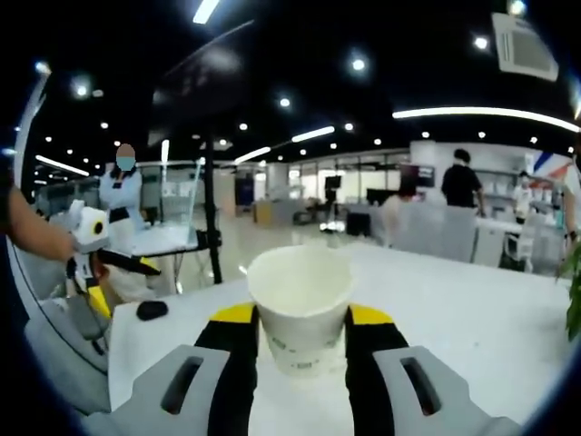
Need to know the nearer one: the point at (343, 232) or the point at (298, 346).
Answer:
The point at (298, 346).
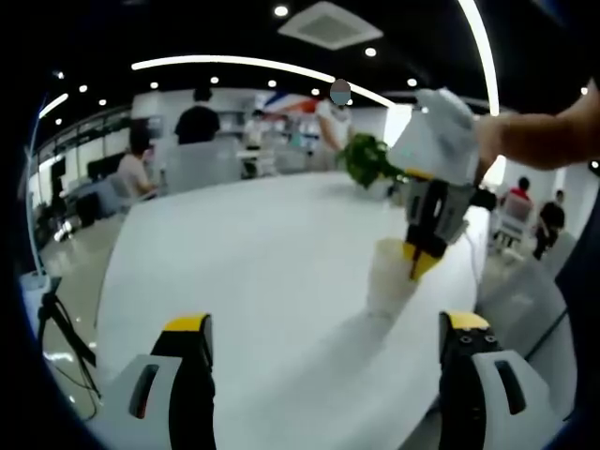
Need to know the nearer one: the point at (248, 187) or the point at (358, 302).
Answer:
The point at (358, 302).
